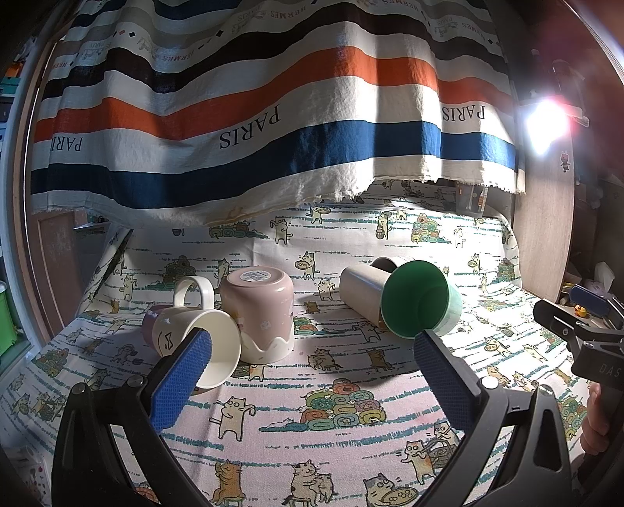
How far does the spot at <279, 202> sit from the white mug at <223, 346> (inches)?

Approximately 8.0 in.

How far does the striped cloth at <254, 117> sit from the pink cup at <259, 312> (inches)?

Approximately 12.4 in.

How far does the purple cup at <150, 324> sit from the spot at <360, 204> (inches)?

Approximately 17.2 in.

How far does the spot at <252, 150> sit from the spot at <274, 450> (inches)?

Approximately 14.9 in.

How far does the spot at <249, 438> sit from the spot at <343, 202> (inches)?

Approximately 17.7 in.

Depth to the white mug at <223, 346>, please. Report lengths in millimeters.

Approximately 230 mm.

